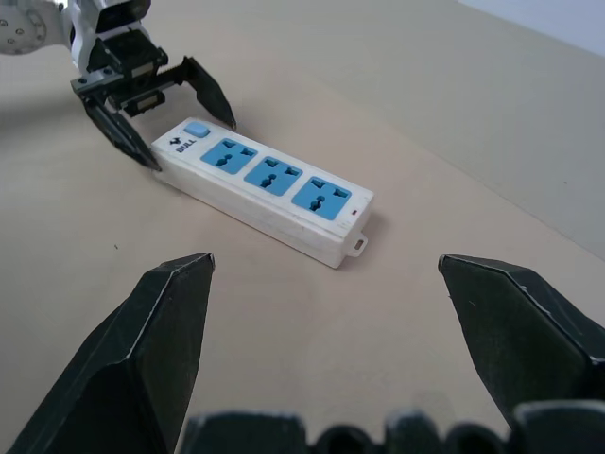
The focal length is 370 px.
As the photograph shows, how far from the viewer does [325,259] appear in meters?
0.27

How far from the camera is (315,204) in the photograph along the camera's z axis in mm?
268

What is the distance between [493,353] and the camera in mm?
79

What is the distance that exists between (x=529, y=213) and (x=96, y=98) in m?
0.37

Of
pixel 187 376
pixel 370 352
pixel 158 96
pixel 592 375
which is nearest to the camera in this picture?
pixel 592 375

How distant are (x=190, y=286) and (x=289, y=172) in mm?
213

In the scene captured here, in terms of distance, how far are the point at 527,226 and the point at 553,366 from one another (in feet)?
0.96

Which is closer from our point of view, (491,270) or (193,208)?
(491,270)

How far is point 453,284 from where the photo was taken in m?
0.10

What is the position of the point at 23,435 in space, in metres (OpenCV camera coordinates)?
(-0.039, 0.030, 0.053)

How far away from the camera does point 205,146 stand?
0.29 m

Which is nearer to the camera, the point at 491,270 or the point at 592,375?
the point at 592,375

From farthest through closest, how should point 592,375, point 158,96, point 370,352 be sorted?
point 158,96
point 370,352
point 592,375

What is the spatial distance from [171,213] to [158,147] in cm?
5.3

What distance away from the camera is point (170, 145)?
0.29 m

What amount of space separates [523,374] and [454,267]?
0.104 ft

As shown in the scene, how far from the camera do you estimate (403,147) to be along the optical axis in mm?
373

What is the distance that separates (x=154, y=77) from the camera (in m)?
0.32

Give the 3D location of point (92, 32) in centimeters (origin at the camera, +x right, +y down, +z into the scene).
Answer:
(-15.2, -14.4, 27.4)

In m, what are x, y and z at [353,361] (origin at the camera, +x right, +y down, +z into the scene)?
(0.034, 0.082, 0.227)

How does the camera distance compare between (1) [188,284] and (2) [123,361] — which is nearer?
(2) [123,361]

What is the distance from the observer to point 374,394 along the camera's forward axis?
0.702ft
